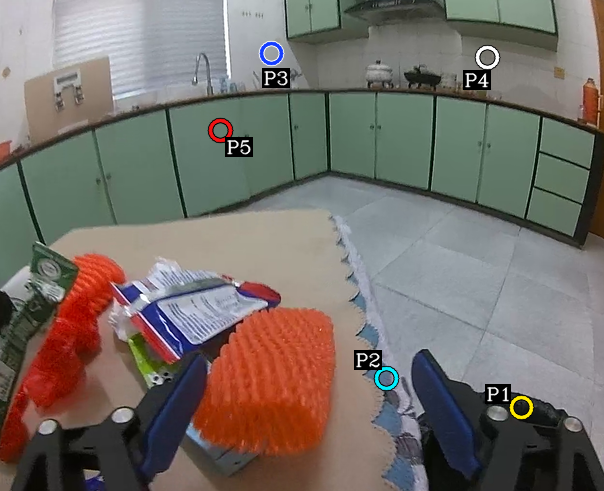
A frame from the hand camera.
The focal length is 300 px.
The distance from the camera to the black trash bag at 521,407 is 0.30 meters.
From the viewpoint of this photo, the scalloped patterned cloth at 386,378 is 0.17 meters away.
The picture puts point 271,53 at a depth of 2.37 meters.
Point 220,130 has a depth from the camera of 1.71 meters.
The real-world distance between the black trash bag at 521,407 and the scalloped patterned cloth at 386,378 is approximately 0.34 meters.
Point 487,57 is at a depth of 1.67 meters.
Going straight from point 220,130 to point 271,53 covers 1.30 meters.
